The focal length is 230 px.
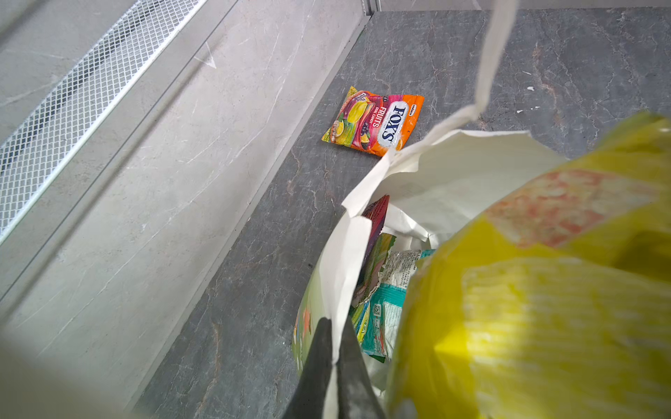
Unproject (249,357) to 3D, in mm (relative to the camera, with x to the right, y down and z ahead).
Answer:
(-137, 235, 374)

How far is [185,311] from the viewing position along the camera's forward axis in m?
0.444

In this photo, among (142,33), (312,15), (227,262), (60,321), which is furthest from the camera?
(312,15)

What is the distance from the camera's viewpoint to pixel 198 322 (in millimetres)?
426

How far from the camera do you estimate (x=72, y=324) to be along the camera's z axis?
32.3cm

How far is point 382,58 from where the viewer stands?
0.530 meters

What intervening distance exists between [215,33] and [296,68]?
17.9cm

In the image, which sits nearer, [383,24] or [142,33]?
[142,33]

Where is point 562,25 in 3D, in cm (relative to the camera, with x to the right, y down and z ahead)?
(40.3, -28.8, 41.3)

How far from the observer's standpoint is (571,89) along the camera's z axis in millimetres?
366

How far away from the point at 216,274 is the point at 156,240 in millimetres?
121

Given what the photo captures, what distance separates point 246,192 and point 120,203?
20.3 cm

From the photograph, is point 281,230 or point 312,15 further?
point 312,15

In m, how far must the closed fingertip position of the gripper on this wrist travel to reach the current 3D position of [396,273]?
0.149

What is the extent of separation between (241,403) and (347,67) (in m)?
0.637

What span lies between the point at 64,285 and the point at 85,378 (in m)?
0.158

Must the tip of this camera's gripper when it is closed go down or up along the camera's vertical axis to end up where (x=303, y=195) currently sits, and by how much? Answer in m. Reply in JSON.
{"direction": "up", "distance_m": 0.060}

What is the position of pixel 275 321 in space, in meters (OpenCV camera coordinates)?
(-0.097, 0.185, 0.382)

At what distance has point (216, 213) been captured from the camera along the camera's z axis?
1.474 feet

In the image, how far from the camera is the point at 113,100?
205mm

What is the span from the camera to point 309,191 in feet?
1.499

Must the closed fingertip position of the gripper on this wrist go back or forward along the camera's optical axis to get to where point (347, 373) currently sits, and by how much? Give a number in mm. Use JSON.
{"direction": "back", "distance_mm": 27}

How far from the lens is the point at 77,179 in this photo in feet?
0.935

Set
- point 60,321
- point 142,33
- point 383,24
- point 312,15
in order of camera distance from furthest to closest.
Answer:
point 383,24
point 312,15
point 60,321
point 142,33

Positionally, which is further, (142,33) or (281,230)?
(281,230)

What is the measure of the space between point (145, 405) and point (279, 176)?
0.438 metres

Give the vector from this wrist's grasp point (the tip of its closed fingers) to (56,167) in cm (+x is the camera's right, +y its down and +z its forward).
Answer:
(-22.4, -7.5, 9.3)
